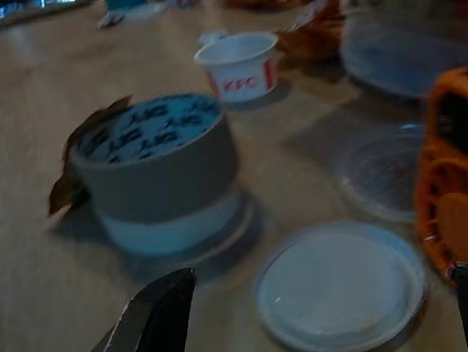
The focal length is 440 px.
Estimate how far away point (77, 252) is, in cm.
23.5
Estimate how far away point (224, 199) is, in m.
0.228
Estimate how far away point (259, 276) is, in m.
0.191
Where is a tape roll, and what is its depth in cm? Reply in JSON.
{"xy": [154, 173], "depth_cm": 19.8}
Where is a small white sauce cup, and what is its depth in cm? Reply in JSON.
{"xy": [237, 65], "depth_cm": 35.0}
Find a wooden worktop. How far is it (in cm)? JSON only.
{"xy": [34, 125], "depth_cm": 40.8}
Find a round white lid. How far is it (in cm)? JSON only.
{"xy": [340, 290], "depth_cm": 17.5}
